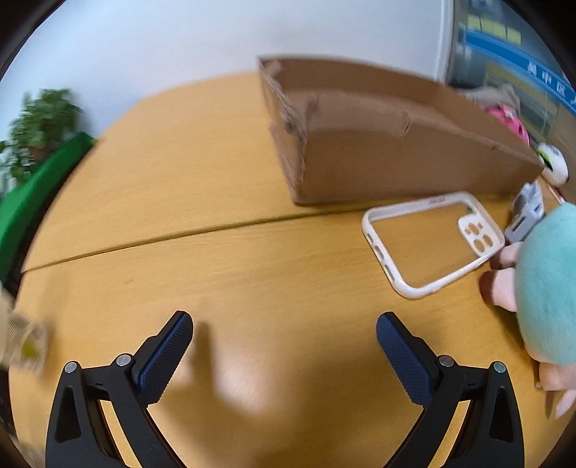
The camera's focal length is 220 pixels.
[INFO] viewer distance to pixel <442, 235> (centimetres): 14.7
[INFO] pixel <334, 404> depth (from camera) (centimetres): 8.7
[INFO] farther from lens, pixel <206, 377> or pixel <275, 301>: pixel <275, 301>
